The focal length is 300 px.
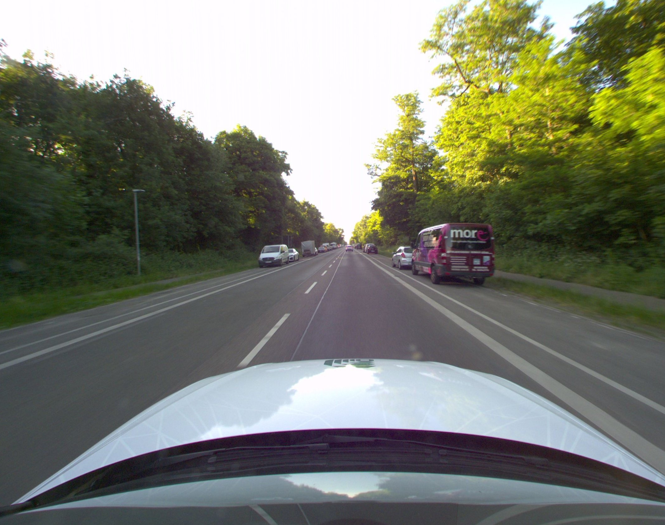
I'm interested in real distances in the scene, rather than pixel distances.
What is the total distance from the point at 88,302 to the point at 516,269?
18282 millimetres

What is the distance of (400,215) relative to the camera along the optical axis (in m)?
44.3

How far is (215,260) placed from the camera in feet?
94.6

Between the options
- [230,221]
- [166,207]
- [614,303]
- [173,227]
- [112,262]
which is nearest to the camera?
[614,303]

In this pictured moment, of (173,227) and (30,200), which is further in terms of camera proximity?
(173,227)

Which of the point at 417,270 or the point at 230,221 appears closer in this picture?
the point at 417,270

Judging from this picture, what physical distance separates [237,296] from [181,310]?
2.00 meters

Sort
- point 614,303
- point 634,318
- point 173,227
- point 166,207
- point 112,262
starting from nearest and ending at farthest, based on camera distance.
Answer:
point 634,318 < point 614,303 < point 112,262 < point 166,207 < point 173,227

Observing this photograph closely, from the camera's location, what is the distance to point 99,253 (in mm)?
16216

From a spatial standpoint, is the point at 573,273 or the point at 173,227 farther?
the point at 173,227

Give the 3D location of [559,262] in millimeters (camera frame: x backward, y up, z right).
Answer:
(-13717, 7, 10553)

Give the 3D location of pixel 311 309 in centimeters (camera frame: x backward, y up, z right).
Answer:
(-737, -110, -48)

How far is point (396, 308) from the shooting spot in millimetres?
7375

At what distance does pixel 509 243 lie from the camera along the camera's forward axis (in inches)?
732

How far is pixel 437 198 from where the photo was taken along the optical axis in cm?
3007

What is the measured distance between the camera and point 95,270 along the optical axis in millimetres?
15935

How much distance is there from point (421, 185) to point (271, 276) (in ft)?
113

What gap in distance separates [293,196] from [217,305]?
166 feet

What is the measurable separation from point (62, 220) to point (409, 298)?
14.9 m

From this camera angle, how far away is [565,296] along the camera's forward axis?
27.2 ft

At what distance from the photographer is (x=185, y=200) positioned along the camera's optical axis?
26.1 m

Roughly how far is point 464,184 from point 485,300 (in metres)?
19.9

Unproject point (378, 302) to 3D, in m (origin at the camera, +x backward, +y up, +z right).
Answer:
(-8.17, -1.03, 1.23)
